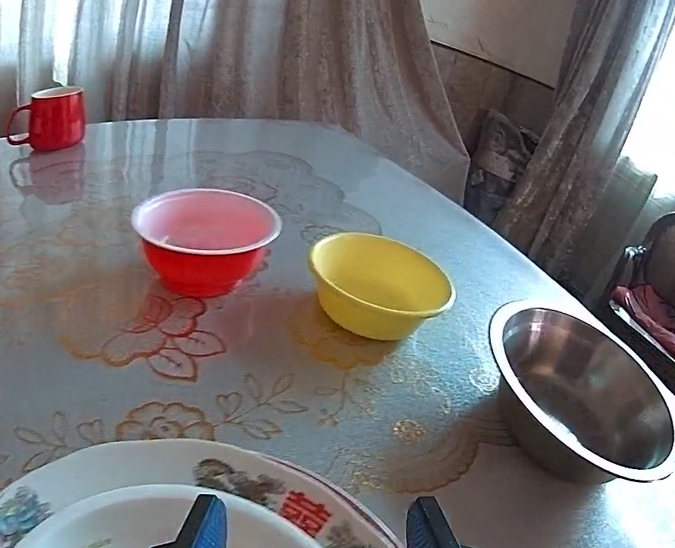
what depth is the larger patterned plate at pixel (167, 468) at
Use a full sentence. The larger patterned plate at pixel (167, 468) has a depth from the camera of 17.9 centimeters.
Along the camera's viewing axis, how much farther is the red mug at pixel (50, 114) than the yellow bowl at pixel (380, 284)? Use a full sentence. Compared with the yellow bowl at pixel (380, 284), the red mug at pixel (50, 114) is farther from the lens by 14.5 centimeters.
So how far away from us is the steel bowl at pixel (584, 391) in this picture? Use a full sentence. The camera sees the steel bowl at pixel (584, 391) at a depth of 33.9 centimeters.
